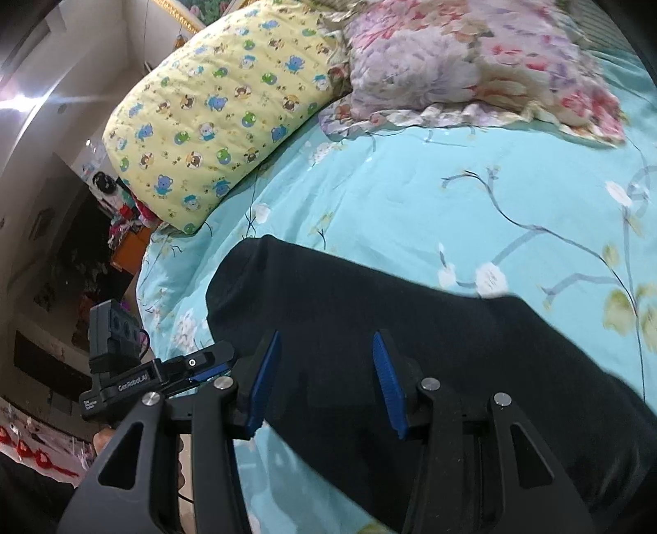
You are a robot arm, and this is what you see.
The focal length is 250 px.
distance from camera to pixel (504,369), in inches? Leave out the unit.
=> 4
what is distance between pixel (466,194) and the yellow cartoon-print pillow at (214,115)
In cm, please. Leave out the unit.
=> 39
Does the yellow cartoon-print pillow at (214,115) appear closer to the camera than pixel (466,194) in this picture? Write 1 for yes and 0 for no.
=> 0
